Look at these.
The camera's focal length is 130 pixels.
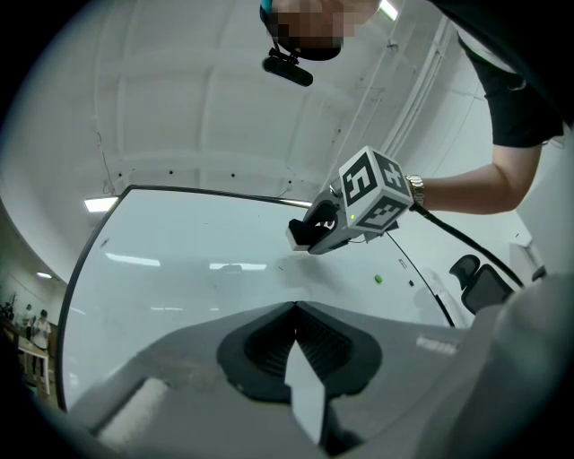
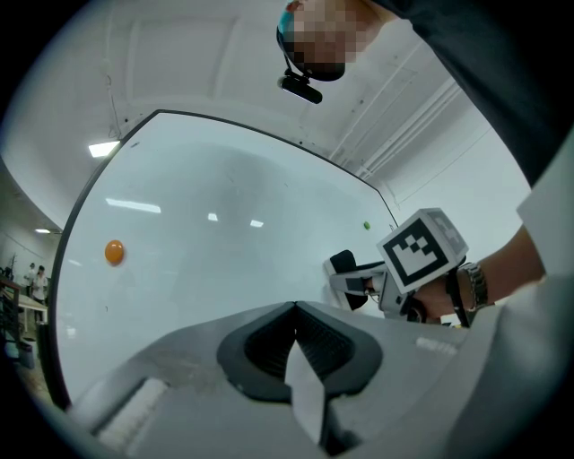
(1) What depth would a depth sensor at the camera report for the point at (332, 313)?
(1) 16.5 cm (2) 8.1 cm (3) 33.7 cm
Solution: 2
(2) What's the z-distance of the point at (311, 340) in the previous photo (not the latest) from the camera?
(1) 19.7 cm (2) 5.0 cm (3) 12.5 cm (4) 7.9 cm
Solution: 4
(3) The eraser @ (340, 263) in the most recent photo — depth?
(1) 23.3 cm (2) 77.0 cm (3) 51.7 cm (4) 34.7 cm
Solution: 1
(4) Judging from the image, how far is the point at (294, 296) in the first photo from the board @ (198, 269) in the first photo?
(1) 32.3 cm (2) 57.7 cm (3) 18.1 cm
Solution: 3
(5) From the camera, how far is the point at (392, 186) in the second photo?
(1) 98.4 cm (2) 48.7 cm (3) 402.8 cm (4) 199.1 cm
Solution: 4
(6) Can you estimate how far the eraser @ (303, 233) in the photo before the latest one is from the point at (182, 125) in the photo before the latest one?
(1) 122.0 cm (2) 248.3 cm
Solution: 2
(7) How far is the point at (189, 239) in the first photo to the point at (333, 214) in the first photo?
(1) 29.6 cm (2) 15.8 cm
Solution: 1
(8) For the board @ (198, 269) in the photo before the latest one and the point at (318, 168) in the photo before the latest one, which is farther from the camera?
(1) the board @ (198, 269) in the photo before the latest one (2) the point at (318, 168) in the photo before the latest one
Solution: 2
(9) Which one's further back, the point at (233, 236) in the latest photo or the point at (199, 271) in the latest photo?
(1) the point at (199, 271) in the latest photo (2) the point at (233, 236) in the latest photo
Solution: 2
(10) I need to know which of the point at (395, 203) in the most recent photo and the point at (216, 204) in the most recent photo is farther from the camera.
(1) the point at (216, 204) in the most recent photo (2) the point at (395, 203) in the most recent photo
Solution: 2
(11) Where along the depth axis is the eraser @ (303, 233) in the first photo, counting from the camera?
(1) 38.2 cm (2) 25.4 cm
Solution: 2
